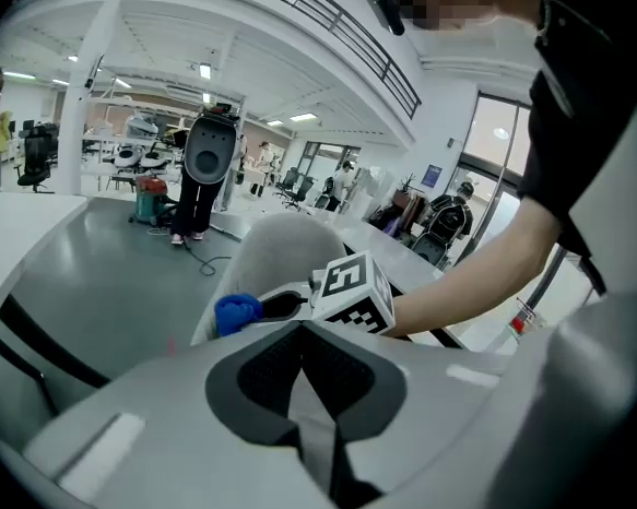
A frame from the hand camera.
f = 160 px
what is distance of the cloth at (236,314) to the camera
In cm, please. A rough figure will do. Close to 19 cm.
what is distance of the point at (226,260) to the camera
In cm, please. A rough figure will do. Close to 129 cm.
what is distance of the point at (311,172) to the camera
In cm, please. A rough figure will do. Close to 542 cm.
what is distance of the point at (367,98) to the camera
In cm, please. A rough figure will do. Close to 192 cm.
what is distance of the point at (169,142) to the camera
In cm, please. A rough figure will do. Close to 114 cm.
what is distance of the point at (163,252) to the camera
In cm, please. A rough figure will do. Close to 99 cm.
